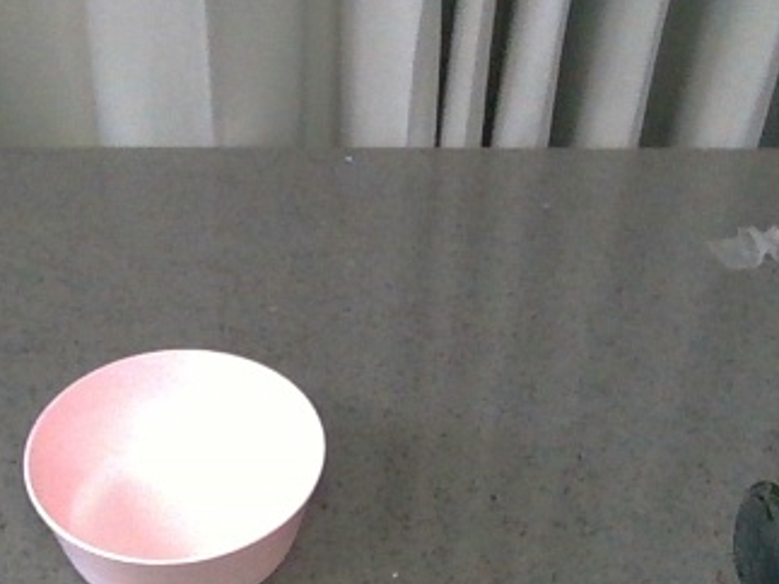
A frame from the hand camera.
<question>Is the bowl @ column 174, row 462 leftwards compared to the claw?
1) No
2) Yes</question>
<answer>2</answer>
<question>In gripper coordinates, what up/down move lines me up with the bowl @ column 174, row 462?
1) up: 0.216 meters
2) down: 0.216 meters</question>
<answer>2</answer>
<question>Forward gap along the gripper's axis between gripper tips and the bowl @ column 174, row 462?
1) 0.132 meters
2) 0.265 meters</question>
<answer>2</answer>
